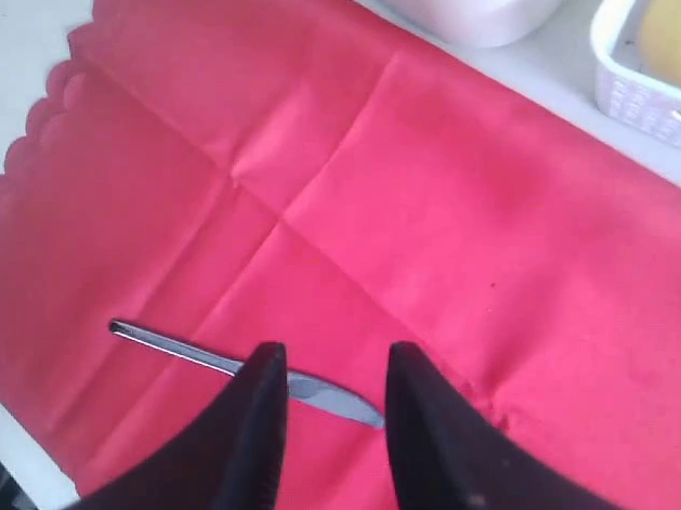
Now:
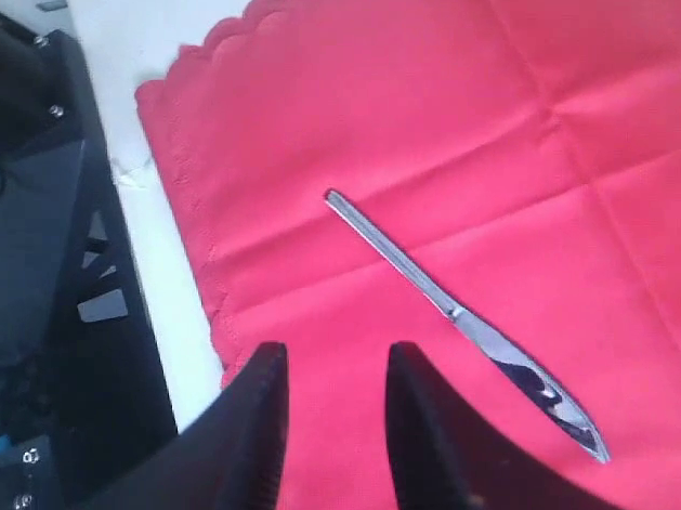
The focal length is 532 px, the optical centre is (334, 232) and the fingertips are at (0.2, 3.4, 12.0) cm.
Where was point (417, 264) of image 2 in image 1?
[199, 346]
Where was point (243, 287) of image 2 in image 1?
[82, 441]
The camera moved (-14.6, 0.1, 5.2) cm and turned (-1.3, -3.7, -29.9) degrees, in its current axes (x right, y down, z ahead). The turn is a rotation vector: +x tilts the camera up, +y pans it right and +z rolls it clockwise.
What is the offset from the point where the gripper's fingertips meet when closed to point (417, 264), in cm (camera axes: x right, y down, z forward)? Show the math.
Match in image 1: (199, 346)
Lens distortion: small
With the camera's turn undone = (199, 346) rotated by (1.3, 3.7, 29.9) degrees = (199, 260)
Shift in x = 199 - 417 = -218 px
Pixels from centre = 199 - 334 = -135 px
Depth = (focal length * move right - pixels from centre * move ahead) / shift = (532 * (-14.6) - (-135) * 5.2) / (-218) = (-7767.2 - (-702)) / (-218) = -7065.2 / (-218) = 32.4 cm
Right of the camera = (x - centre x) * depth / focal length = (417 - 334) * 32.4 / 532 = 5.1 cm
Down from the camera = (y - centre y) * depth / focal length = (264 - 232) * 32.4 / 532 = 1.9 cm
Offset = (right, down, depth) - fingertips = (5.1, 1.9, 32.4) - (0.2, 3.4, 12.0) = (4.9, -1.5, 20.4) cm
Between the fingers? no
